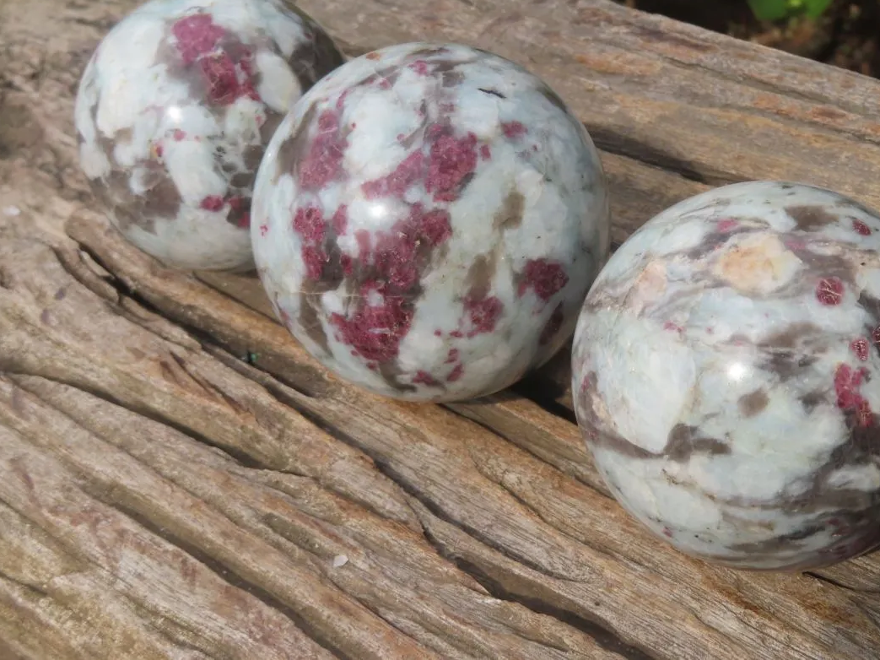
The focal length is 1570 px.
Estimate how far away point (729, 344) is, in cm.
23.4
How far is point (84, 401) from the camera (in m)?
0.30
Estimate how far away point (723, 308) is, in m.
0.24
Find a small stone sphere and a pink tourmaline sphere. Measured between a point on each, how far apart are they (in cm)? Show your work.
Small stone sphere: pixel (769, 375), depth ≈ 23.2 cm
Pink tourmaline sphere: pixel (429, 223), depth ≈ 25.2 cm
Gap across the image ≈ 5.7 cm
Depth gap = 25.2 - 23.2 = 2.0 cm
Straight-line distance = √(gap across the image² + depth gap²) = √(5.7² + 2.0²) = 6.0 cm
